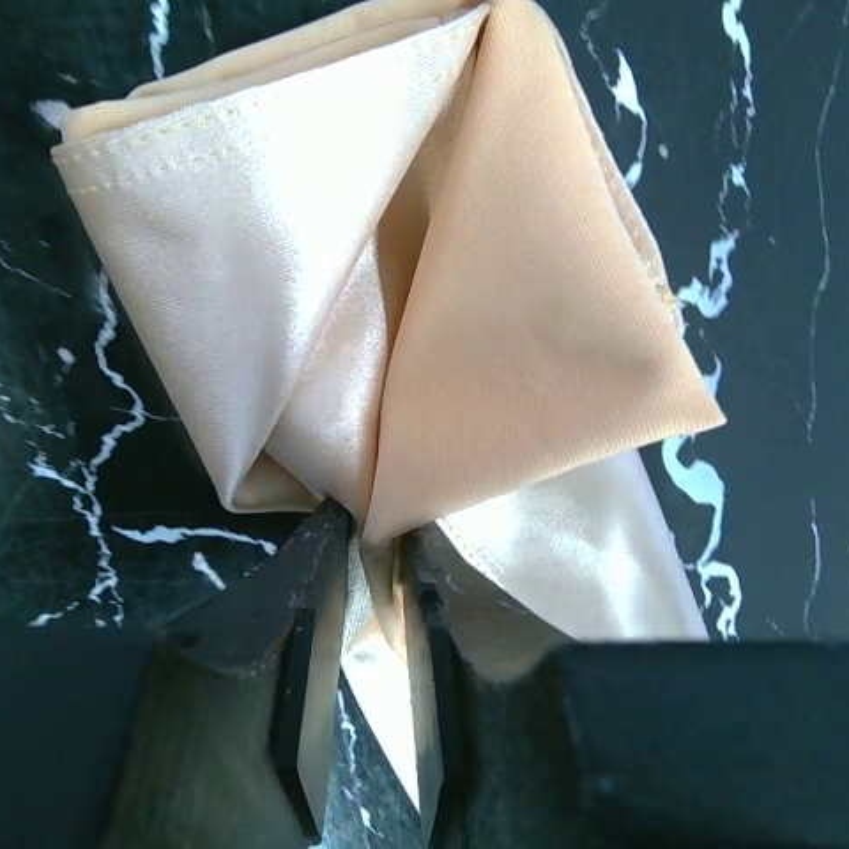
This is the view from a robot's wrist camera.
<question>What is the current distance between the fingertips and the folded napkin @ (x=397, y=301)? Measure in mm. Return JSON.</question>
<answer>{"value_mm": 48}</answer>
